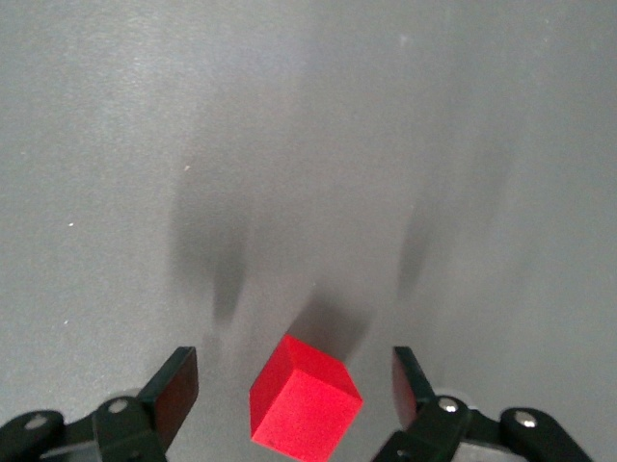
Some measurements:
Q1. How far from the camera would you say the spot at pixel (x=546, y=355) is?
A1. ~20.9 cm

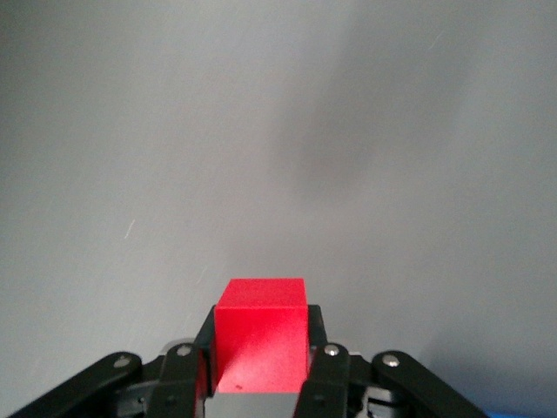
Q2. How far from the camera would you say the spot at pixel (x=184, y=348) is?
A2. ~11.9 cm

